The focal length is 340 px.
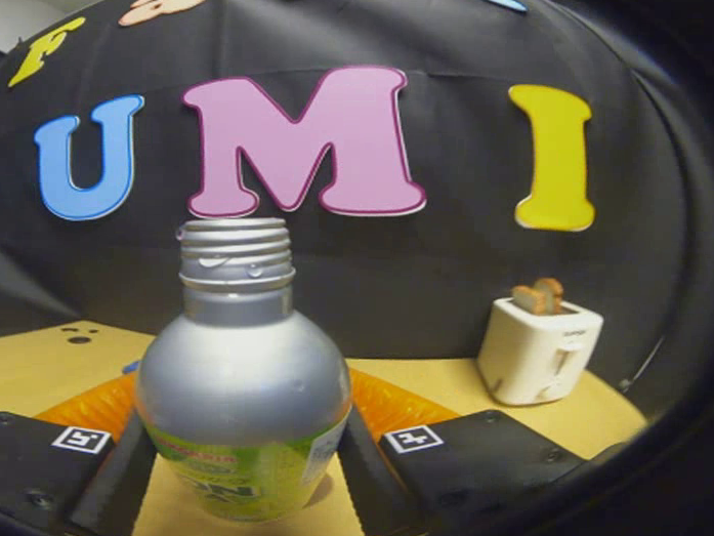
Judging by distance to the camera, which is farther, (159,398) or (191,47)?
(191,47)

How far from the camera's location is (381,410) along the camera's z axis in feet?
0.361

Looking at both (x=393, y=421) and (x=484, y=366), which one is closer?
(x=393, y=421)

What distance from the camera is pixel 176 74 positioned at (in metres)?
0.457

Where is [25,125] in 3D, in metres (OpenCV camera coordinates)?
(-0.774, -0.439, 0.455)

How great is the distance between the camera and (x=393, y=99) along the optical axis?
0.472m

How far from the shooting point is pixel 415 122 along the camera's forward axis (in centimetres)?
48.3

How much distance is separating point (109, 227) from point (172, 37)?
0.467m

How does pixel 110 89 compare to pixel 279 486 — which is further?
pixel 110 89

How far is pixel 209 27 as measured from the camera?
440mm

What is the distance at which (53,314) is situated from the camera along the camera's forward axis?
56.6 cm

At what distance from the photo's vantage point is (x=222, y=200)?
1.657ft

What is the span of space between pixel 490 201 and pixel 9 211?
103.9cm

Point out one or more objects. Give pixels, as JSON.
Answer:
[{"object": "silver water bottle", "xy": [237, 373]}, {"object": "white toaster", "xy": [537, 347]}]

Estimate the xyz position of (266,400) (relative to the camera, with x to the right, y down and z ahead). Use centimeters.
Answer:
(-2.0, 3.7, 7.6)

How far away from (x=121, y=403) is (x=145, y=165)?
1.857 ft

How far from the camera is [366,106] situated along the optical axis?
1.560 feet

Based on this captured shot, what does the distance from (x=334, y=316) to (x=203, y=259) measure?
48.1 cm
